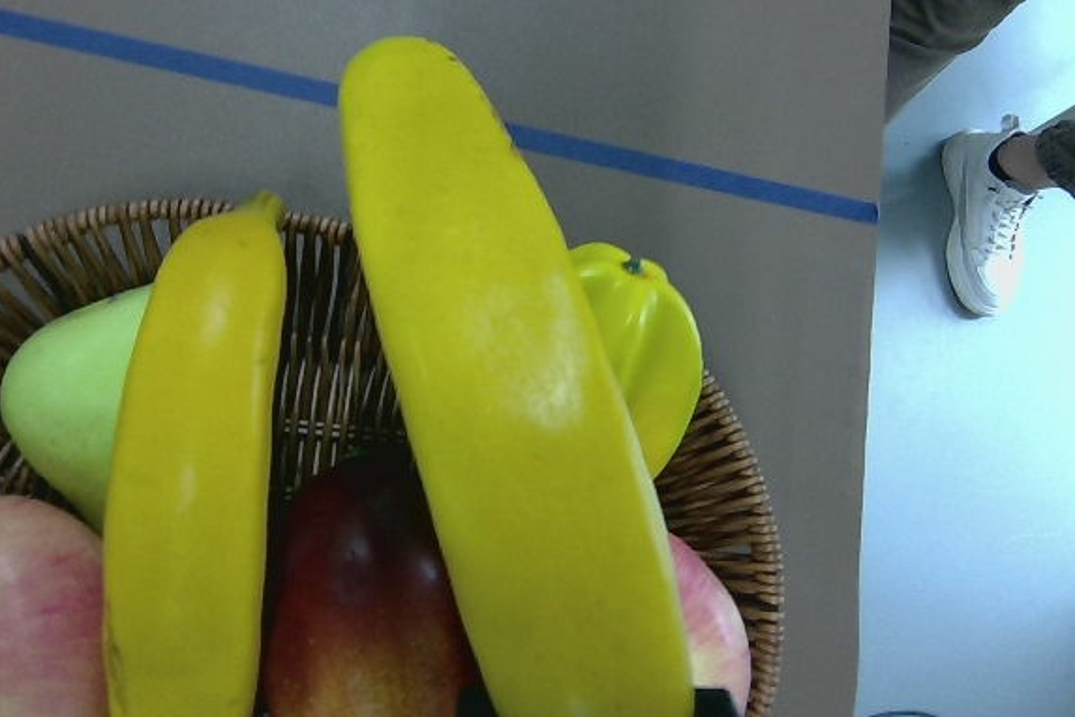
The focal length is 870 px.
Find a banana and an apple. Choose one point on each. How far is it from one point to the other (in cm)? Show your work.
Banana: at (539, 487), depth ~ 13.3 cm
Apple: at (8, 565), depth ~ 22.3 cm
Offset in the image plane ~ 14.2 cm
Depth offset = 22.3 - 13.3 = 9.0 cm
Distance = sqrt(offset in the image plane**2 + depth offset**2) = sqrt(14.2**2 + 9.0**2) = 16.8 cm
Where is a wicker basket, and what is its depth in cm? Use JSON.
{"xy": [334, 398], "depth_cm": 30.5}
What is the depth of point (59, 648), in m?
0.22
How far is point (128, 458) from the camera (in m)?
0.19
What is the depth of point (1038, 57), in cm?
149.1
